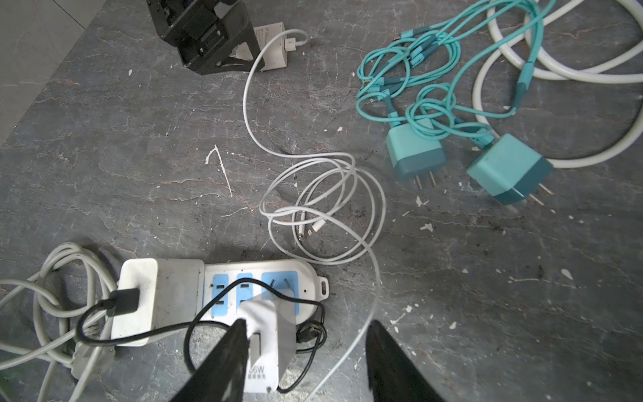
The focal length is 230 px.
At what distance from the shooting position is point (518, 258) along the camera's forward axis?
0.647 ft

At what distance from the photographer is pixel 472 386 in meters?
0.182

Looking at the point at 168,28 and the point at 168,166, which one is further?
the point at 168,166

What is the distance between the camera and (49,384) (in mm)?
227

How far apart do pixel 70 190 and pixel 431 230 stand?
45.3cm

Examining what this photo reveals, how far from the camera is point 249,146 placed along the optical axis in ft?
0.892

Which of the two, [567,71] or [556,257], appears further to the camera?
[567,71]

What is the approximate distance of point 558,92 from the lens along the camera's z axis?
0.224 meters

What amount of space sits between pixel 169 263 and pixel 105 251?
0.170 meters

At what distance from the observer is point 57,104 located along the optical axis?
35.3 centimetres

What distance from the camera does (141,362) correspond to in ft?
0.766

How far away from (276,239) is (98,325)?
0.682 ft

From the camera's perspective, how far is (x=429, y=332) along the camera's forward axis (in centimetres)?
19.6

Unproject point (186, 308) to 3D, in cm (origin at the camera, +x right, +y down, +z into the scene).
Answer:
(-10.1, 8.4, 18.7)

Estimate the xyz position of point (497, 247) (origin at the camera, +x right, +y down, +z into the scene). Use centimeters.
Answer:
(17.1, 3.9, 20.2)

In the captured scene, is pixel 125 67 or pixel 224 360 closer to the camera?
pixel 224 360

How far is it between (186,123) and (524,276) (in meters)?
0.395
